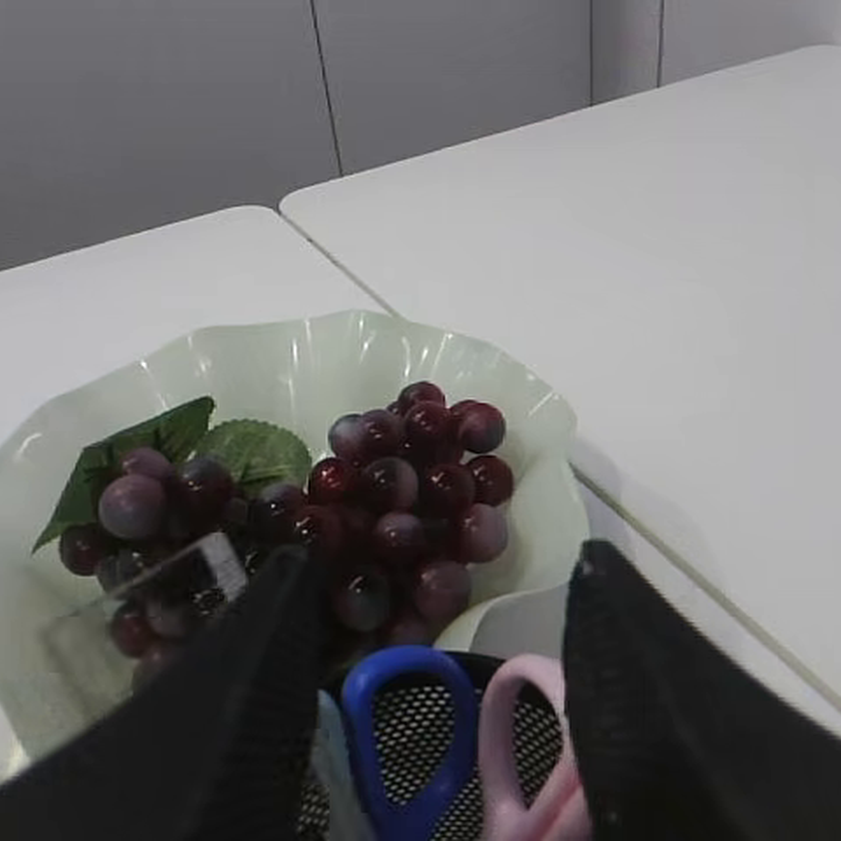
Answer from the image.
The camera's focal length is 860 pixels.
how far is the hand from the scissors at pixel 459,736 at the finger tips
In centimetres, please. 5.9 cm
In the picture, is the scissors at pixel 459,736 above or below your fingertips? below
